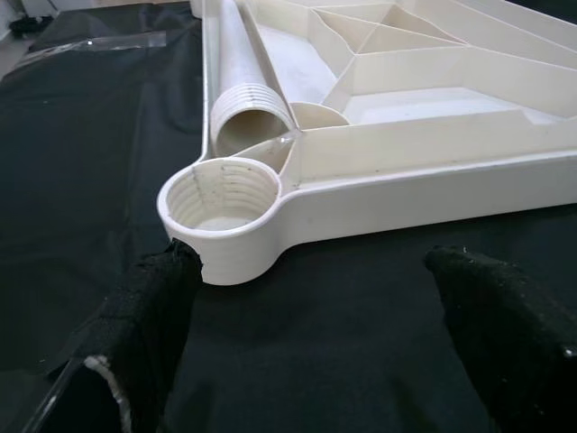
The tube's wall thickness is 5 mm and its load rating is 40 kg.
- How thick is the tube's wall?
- The tube's wall is 5 mm thick.
- the empty corner socket located at (221, 212) vs pixel (99, 174), which is further away
Reply in plain English.
- That's pixel (99, 174).
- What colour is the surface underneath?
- Black
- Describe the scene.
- An off-white plastic frame with raised ribs lies on a dark surface, with a round, ribbed opening at its near corner. A hollow tube with a threaded end rests inside the frame. Two dark gripper fingers reach in from the bottom of the view.
